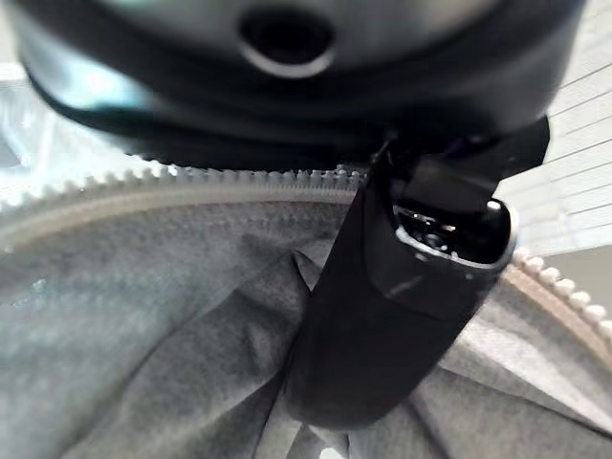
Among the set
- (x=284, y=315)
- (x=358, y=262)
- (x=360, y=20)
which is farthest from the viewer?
(x=284, y=315)

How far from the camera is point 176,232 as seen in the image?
8.0 cm

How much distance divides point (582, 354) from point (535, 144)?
7.0cm

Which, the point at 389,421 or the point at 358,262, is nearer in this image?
the point at 358,262

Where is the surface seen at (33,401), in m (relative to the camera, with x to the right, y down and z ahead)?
(-0.069, 0.039, 0.069)

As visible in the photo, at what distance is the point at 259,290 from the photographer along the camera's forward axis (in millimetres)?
87

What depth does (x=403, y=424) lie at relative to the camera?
9.4 centimetres

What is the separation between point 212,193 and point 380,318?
5.4 centimetres

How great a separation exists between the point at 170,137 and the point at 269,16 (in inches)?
1.40

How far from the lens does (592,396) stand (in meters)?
0.086

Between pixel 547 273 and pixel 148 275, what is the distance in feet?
0.383

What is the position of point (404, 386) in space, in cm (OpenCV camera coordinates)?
(2.2, 3.7, 7.4)

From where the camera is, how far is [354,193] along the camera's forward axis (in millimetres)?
82

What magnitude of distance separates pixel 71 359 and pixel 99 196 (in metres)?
0.042

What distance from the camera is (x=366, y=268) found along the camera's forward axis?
0.200ft

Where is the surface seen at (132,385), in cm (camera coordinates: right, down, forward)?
(-5.2, 4.0, 8.0)

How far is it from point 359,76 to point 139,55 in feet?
0.121

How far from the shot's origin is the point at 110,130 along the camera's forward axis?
0.210 ft

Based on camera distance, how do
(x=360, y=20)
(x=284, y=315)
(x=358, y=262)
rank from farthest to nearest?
1. (x=284, y=315)
2. (x=358, y=262)
3. (x=360, y=20)

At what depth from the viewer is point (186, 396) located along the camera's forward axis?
0.265ft

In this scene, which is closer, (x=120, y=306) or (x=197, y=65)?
(x=197, y=65)

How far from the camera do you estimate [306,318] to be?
0.250 feet
